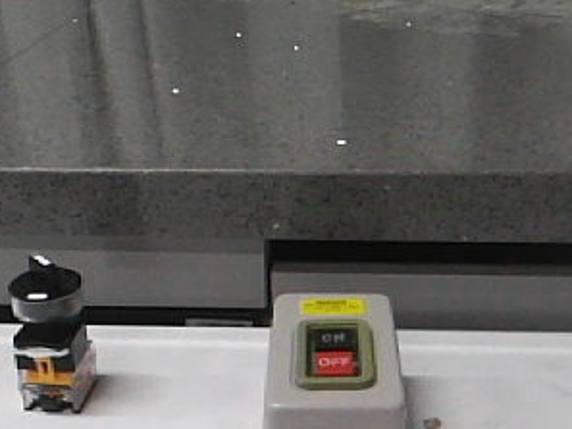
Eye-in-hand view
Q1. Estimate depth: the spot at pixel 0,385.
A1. Approximately 47.8 cm.

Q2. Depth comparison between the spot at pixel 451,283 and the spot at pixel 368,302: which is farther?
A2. The spot at pixel 451,283 lies farther out.

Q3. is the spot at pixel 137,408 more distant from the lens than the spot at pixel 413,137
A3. Nope

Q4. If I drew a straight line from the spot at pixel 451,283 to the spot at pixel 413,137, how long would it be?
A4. I'd say 8.6 cm.

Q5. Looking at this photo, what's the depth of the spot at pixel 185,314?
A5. 54.5 cm, roughly.

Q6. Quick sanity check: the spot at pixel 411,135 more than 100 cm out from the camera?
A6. Nope

